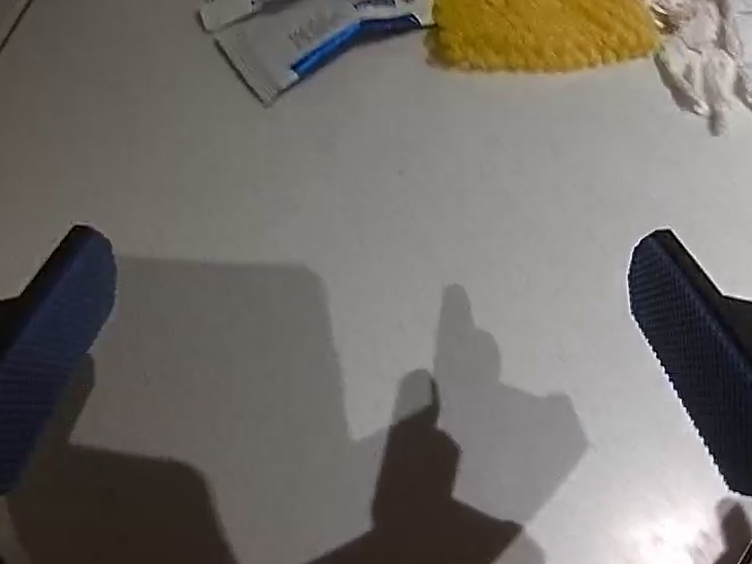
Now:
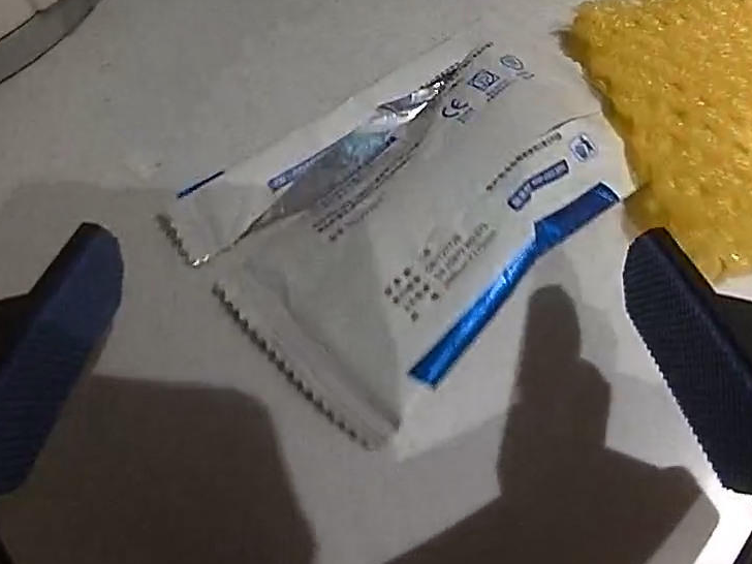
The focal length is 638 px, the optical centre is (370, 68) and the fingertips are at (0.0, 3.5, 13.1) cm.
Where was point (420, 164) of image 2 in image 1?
out of view
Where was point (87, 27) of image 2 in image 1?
out of view
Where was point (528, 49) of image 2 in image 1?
out of view
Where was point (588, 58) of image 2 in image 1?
out of view
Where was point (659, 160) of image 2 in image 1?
[453, 13]
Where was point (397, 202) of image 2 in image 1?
[306, 6]
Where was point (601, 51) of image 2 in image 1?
out of view
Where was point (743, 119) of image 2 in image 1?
[511, 0]
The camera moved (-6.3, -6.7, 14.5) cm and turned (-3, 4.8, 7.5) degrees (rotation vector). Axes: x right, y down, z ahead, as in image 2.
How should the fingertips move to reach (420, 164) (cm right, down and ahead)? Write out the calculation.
In image 1: out of view, so can't triangulate
Depth by eye ≈ 14.4 cm
Right of the camera = (x - centre x) · depth / focal length = (420 - 370) · 14.4 / 638 = 1.1 cm
Down from the camera = (y - centre y) · depth / focal length = (164 - 68) · 14.4 / 638 = 2.2 cm
Offset = (right, down, depth) - fingertips = (1.1, 2.2, 14.4) - (0.0, 3.5, 13.1) = (1.1, -1.3, 1.3) cm
Between the fingers? no
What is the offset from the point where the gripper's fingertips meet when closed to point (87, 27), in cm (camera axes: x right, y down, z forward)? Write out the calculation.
In image 1: out of view, so can't triangulate
Depth by eye ≈ 20.1 cm
Right of the camera ≈ -9.6 cm
Down from the camera ≈ -1.4 cm
Offset = (right, down, depth) - fingertips = (-9.6, -1.4, 20.1) - (0.0, 3.5, 13.1) = (-9.6, -4.9, 7.0) cm
Between the fingers? no
